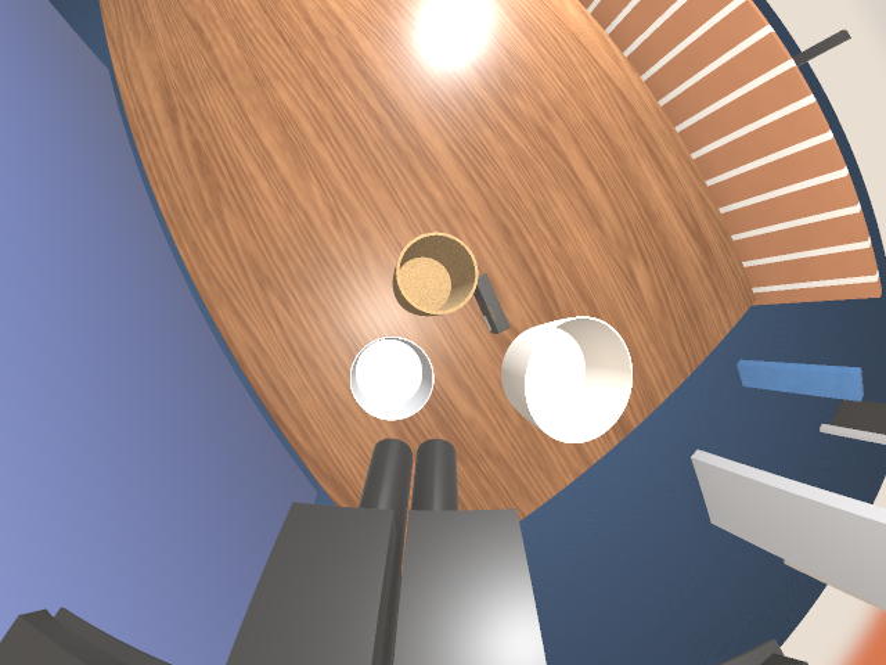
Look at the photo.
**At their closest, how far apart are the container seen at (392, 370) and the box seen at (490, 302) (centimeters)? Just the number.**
9.0

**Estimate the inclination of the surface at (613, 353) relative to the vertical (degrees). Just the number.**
4

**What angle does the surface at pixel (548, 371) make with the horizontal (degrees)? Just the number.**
0

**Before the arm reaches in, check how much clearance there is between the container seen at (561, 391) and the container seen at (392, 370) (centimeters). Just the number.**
8.9

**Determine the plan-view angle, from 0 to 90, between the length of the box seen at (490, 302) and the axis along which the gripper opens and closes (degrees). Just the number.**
65

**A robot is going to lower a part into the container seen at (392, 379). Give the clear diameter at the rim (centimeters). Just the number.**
8.4

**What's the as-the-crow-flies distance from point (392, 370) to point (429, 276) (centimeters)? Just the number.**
11.9

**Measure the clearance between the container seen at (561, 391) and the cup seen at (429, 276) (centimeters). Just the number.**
8.4

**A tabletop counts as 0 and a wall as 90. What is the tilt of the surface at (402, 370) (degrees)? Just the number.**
0

